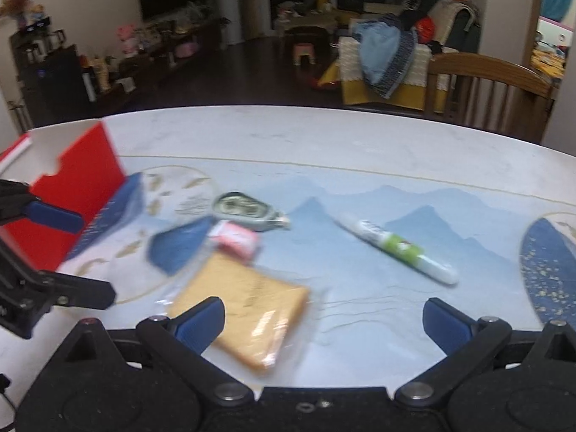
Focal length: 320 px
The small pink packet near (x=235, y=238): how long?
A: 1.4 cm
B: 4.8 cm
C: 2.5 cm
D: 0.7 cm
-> B
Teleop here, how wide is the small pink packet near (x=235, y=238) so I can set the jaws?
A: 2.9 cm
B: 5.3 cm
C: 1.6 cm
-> A
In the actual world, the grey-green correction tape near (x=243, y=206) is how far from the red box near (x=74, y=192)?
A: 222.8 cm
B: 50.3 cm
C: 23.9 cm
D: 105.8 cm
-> C
